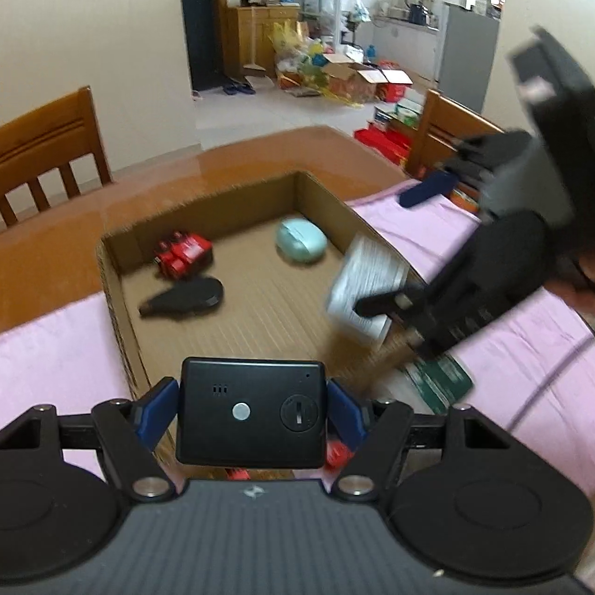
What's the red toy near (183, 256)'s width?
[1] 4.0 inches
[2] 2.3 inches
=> 2
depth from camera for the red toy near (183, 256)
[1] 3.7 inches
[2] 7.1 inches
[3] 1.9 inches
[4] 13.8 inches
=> 4
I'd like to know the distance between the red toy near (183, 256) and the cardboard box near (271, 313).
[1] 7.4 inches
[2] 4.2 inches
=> 2
